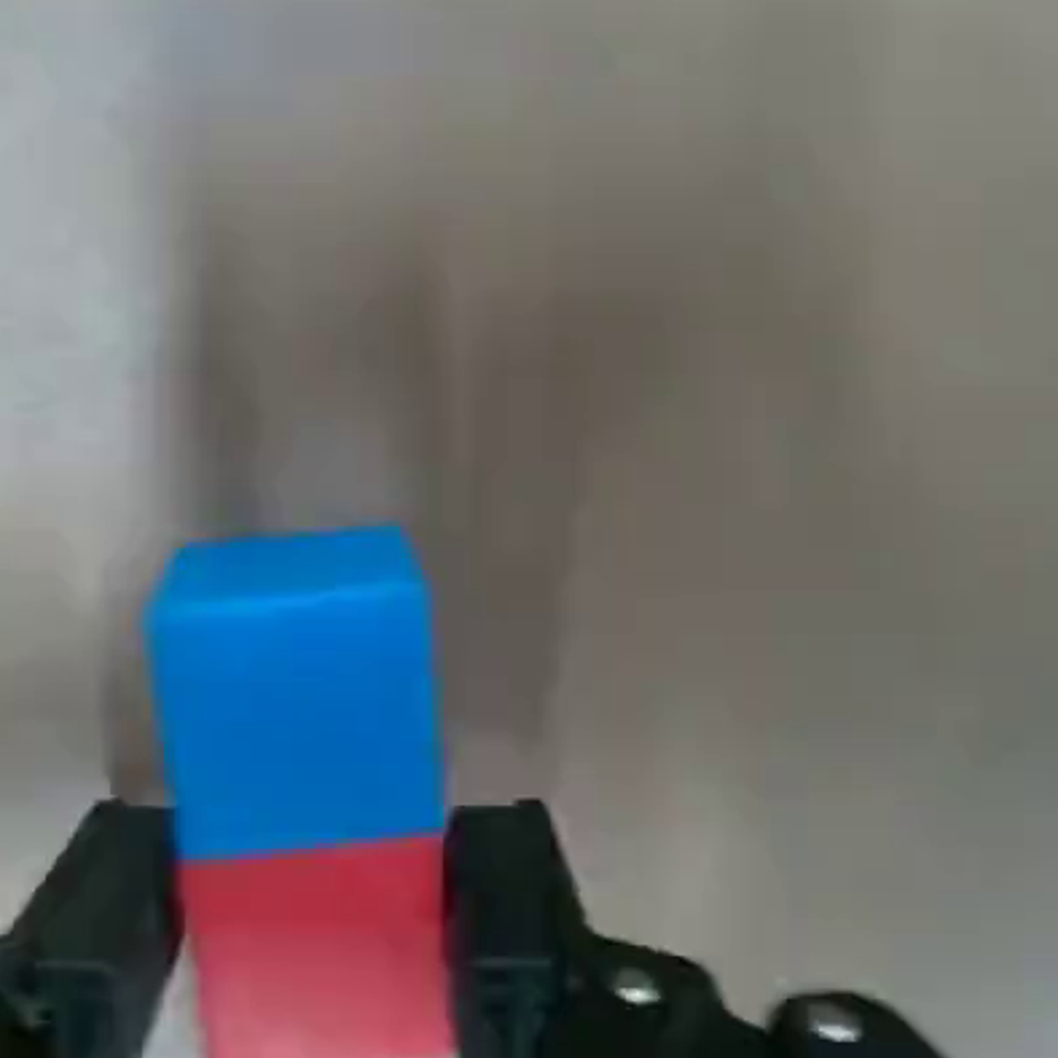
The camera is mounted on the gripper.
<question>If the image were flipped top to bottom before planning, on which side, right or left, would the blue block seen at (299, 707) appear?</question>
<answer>left</answer>
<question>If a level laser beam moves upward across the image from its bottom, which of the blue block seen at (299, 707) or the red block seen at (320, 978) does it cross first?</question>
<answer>the red block</answer>
